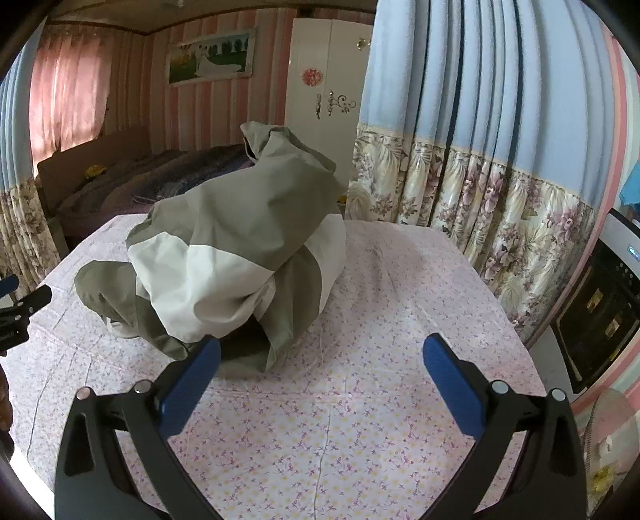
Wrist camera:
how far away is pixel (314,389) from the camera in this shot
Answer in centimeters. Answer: Depth: 24.2 centimeters.
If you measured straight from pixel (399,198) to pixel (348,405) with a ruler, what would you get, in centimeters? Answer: My estimate is 54.1 centimeters.
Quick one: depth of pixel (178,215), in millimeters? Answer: It's roughly 339 millimeters from the lens.
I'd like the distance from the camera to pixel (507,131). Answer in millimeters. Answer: Maybe 440 millimeters.
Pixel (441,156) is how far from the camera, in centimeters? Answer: Roughly 54.0 centimeters from the viewpoint.
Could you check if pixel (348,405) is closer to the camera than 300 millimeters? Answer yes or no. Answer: Yes.
